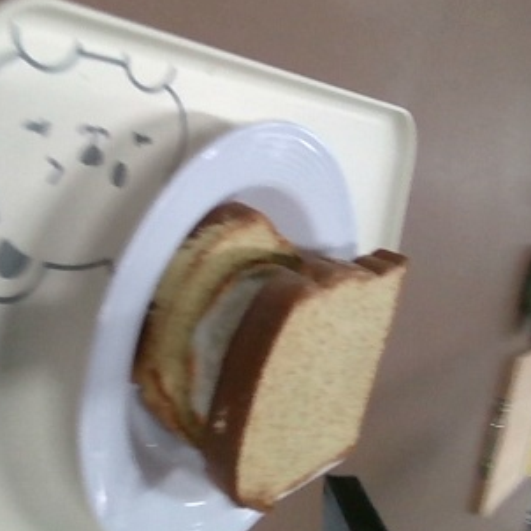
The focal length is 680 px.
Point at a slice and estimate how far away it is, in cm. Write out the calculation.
Location: (303, 357)
Edges: (257, 509), (330, 261)
Size in the image = √((330 − 257)² + (509 − 261)²) = 259 px
Physical size ≈ 11.4 cm
Depth = focal length × physical size / size in the image = 680 × 11.4 / 259 = 29.9 cm
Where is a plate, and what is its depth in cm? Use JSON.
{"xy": [157, 505], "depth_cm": 31.5}
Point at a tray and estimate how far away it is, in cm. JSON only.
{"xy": [80, 106], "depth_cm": 26.8}
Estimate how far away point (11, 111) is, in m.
0.24
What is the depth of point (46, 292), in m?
0.28
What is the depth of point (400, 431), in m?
0.64
